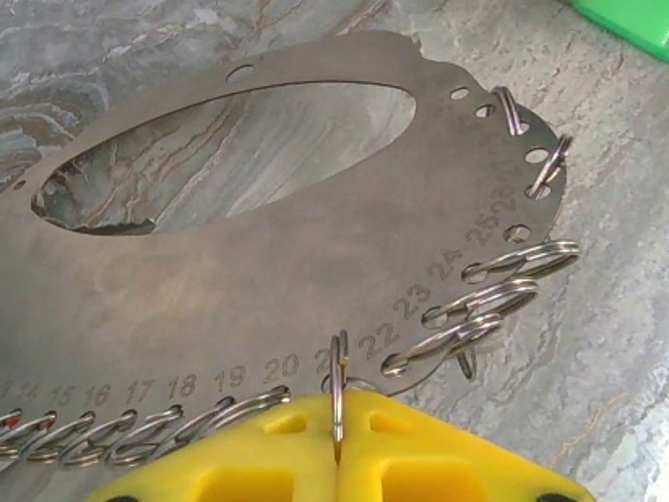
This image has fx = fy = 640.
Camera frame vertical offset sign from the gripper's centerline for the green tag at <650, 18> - up
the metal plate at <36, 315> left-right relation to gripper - left
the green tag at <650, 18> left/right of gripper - right
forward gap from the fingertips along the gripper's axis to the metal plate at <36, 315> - 7.0 cm
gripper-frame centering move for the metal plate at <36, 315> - 8.0 cm left; 3.3 cm down
